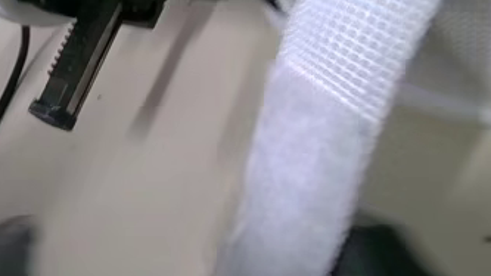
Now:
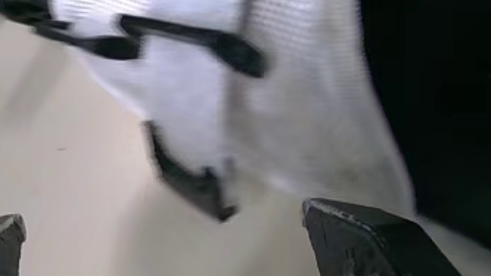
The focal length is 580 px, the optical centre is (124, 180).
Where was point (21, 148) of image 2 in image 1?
[196, 274]
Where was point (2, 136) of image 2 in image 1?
[174, 256]
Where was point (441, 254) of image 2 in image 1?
on the gripper
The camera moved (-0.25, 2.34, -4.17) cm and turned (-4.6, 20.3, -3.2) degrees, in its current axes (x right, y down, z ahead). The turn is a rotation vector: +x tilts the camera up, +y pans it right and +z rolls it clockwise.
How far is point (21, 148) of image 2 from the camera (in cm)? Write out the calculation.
Match in image 1: (196, 274)
Lens distortion: small
With the camera's turn undone = (196, 274) rotated by (4.6, -20.3, 3.2) degrees = (-16, 226)
Parallax in y = 226 − 148 = 78 px
Pixels from centre = 226 − 180 = 46 px
Depth = (focal length × move down − pixels from centre × move ahead) ÷ parallax = (580 × 2.34 − 46 × (-4.17)) ÷ 78 = (1357.2 − (-191.82)) ÷ 78 = 1549.02 ÷ 78 = 19.9 cm
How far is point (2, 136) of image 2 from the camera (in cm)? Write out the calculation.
Match in image 1: (174, 256)
Lens distortion: small
With the camera's turn undone = (174, 256) rotated by (4.6, -20.3, 3.2) degrees = (-38, 207)
Parallax in y = 207 − 136 = 71 px
Pixels from centre = 207 − 180 = 27 px
Depth = (focal length × move down − pixels from centre × move ahead) ÷ parallax = (580 × 2.34 − 27 × (-4.17)) ÷ 71 = (1357.2 − (-112.59)) ÷ 71 = 1469.79 ÷ 71 = 20.7 cm
